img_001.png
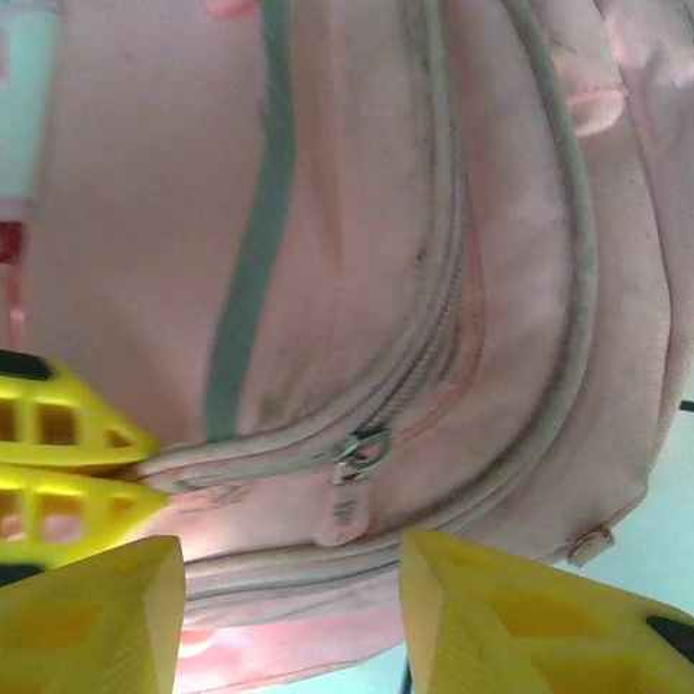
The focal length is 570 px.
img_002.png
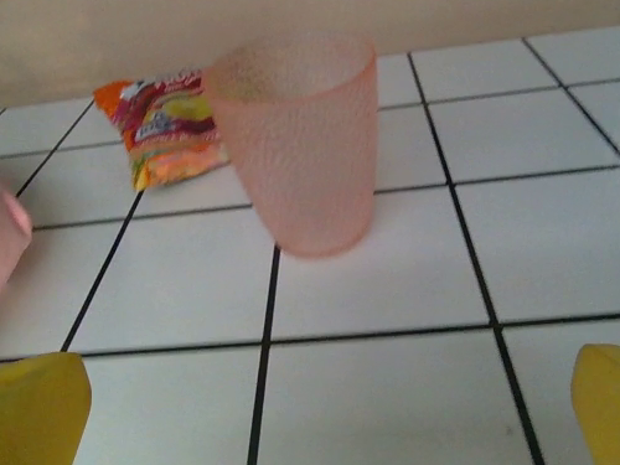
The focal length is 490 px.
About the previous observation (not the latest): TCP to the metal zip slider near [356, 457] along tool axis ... 4.1 cm
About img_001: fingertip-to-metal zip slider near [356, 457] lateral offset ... 1.7 cm to the right
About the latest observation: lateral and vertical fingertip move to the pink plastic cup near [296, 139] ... 1.0 cm to the left / 0.4 cm up
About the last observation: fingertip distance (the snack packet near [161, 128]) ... 26.8 cm
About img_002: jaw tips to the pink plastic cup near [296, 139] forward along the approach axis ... 11.9 cm
